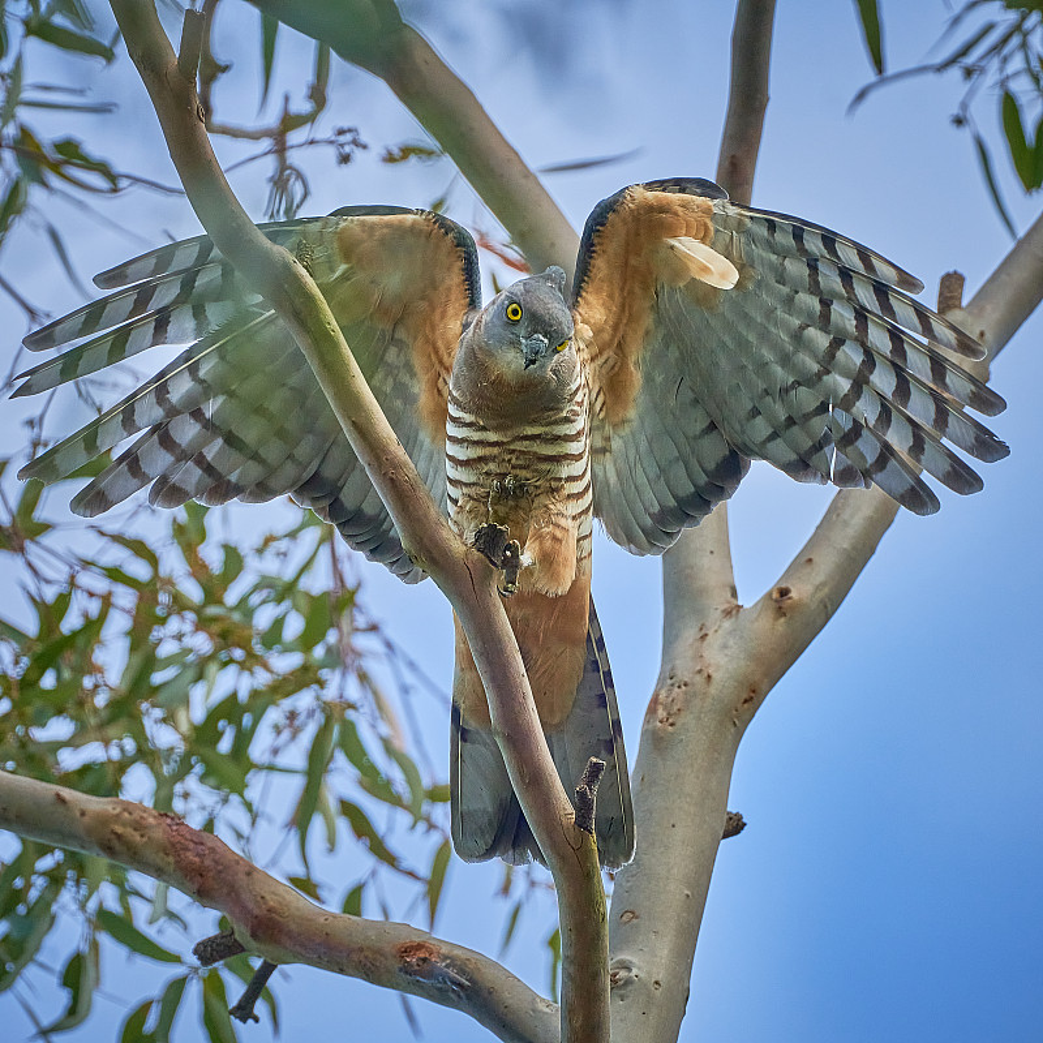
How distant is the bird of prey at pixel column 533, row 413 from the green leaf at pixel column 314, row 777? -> Around 1.3ft.
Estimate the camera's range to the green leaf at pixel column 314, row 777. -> The camera is 4.7ft from the green leaf at pixel column 314, row 777.
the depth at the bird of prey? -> 4.0ft from the camera.
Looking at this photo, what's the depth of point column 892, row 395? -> Maybe 4.1ft.
